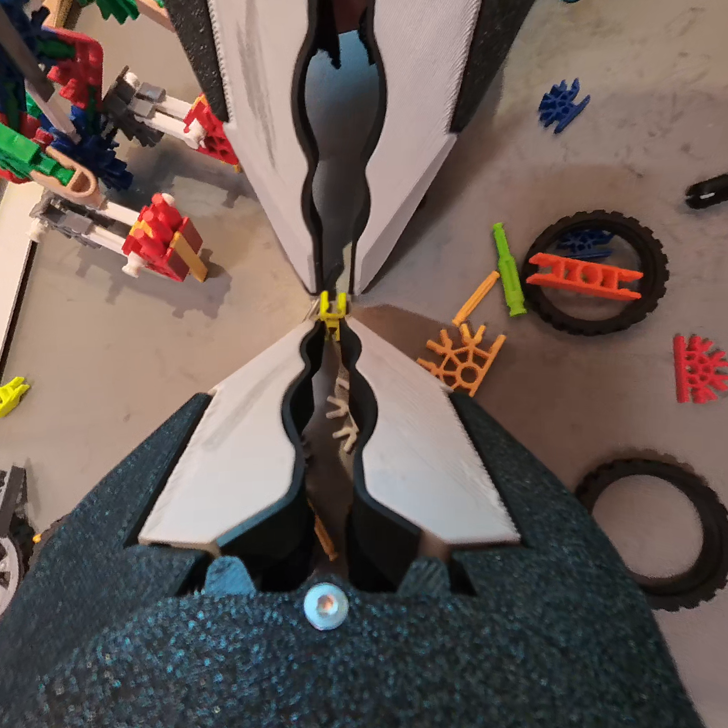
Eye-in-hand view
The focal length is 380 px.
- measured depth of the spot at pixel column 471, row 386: 14.2 centimetres
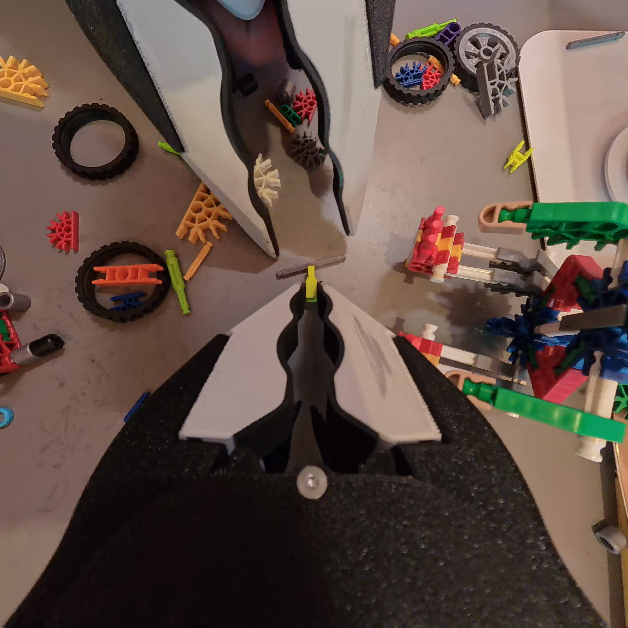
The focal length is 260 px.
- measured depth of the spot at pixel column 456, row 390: 7.6 centimetres
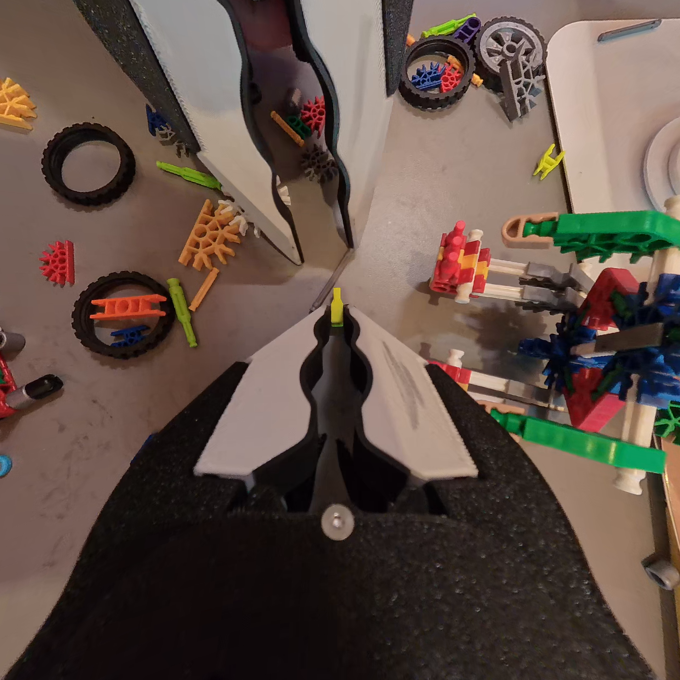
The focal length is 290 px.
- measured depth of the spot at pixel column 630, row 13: 18.6 centimetres
